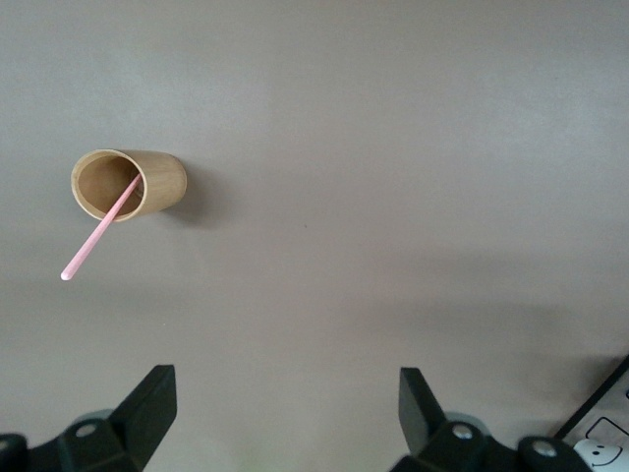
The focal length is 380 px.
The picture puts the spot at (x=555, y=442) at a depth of 9.6 centimetres.
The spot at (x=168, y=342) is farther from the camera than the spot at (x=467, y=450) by 48.5 centimetres.
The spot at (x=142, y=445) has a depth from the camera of 12.3 centimetres.
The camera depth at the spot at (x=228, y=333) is 57.6 centimetres.
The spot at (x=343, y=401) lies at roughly 59.6 centimetres from the camera.
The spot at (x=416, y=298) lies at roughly 55.9 centimetres from the camera.
